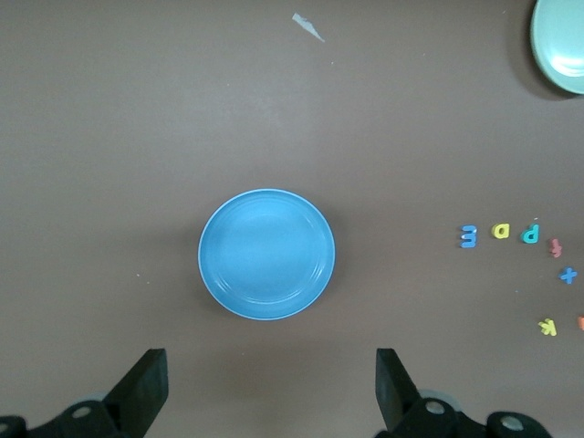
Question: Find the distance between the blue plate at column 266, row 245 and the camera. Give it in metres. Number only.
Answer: 0.529

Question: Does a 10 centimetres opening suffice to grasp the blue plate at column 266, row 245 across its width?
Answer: Nope

